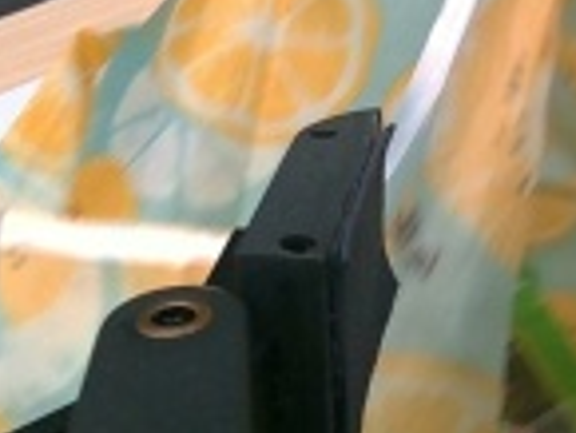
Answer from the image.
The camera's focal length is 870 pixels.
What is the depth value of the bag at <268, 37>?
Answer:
19.2 cm
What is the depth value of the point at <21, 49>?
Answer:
48.0 cm
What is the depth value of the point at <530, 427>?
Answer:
24.6 cm
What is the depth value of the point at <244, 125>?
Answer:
18.6 cm
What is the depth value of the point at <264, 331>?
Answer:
8.1 cm
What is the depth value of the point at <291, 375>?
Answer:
8.2 cm
